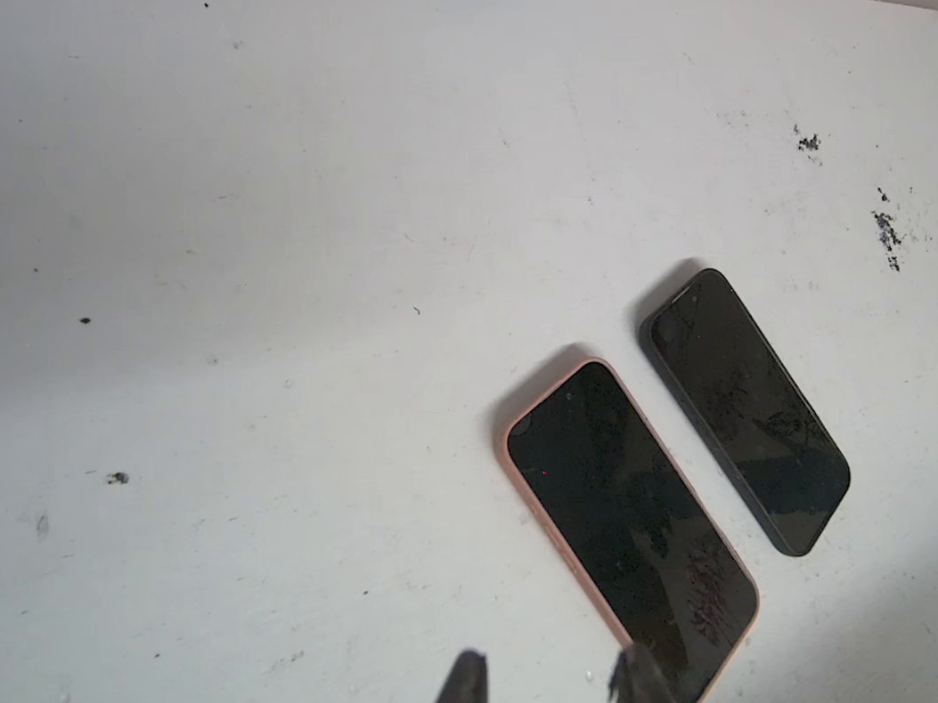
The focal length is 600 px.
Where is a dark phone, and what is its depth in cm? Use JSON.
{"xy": [610, 490], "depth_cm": 28.5}
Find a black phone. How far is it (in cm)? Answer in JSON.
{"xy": [711, 353], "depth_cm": 33.8}
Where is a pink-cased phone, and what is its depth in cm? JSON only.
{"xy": [586, 360], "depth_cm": 30.0}
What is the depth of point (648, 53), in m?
0.406
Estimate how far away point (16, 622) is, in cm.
19.2
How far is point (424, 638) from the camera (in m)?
0.242
